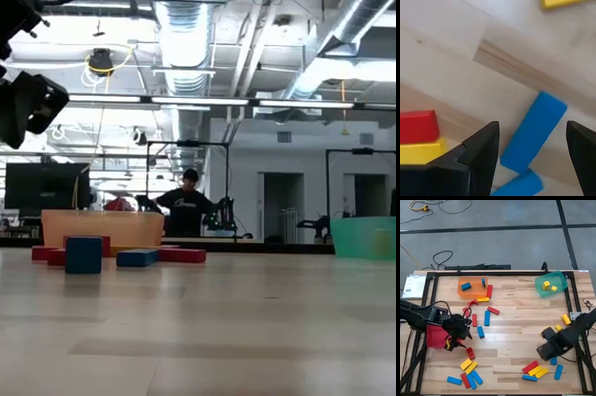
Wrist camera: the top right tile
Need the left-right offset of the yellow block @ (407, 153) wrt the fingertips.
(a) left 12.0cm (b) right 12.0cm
(a)
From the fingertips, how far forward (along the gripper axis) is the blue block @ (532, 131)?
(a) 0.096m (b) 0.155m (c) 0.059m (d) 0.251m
(c)
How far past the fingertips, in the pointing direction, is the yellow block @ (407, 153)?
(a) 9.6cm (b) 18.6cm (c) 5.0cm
(c)
